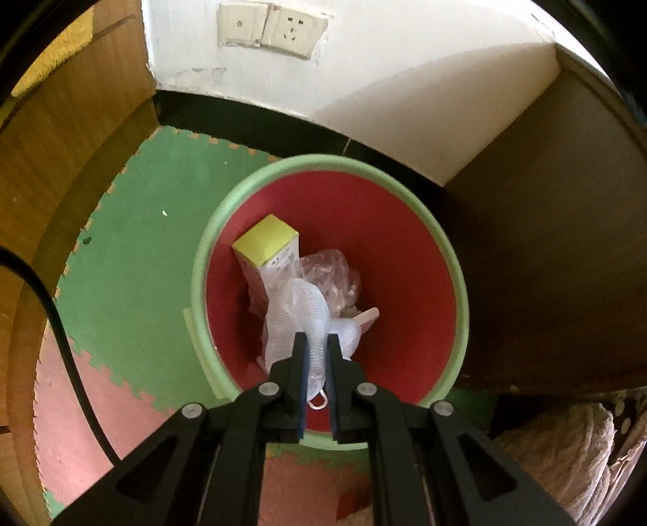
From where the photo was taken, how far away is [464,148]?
1.061ft

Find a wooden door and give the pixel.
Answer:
[60, 161]

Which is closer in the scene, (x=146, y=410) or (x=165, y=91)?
(x=146, y=410)

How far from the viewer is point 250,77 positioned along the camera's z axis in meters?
0.323

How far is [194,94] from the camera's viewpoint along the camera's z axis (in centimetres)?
37.1

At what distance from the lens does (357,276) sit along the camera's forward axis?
12.41 inches

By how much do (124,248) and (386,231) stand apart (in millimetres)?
462

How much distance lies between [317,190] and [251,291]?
0.129m

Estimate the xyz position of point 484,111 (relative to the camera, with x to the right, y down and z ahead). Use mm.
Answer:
(258, -247, 243)

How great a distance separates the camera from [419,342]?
240mm

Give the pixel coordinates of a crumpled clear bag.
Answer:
(332, 278)

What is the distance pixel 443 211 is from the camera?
0.402 m

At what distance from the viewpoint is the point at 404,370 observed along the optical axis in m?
0.234

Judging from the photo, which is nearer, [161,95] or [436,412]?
[436,412]

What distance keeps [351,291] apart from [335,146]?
0.300 metres

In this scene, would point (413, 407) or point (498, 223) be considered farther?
point (498, 223)

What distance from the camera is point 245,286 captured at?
0.889ft

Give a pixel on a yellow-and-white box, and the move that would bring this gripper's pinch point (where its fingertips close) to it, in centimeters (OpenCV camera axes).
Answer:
(268,247), offset (-3.9, -6.0, 8.6)

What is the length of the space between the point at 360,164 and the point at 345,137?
0.246 meters

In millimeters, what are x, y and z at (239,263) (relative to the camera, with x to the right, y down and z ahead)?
(-74, -12, 243)
